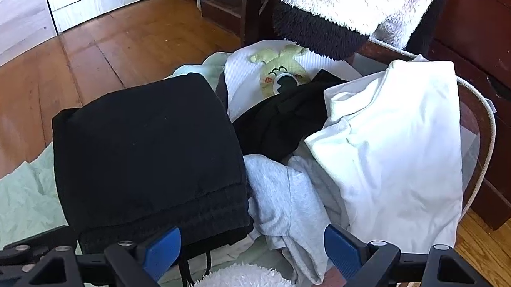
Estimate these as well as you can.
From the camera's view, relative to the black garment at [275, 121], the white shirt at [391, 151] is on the right.
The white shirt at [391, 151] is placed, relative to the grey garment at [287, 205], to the right in this shot.
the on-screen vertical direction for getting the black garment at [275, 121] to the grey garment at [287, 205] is down
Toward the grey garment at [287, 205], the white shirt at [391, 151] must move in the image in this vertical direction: down.
